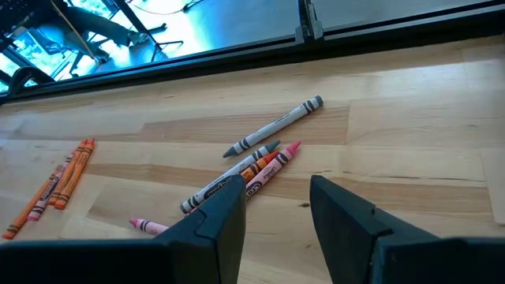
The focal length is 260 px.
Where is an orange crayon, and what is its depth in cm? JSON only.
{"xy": [64, 197], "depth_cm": 26.7}
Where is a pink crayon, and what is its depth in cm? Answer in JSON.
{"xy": [265, 174], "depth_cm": 18.8}
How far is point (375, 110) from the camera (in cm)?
18.9
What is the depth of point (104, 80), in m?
0.391
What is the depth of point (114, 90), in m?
0.382
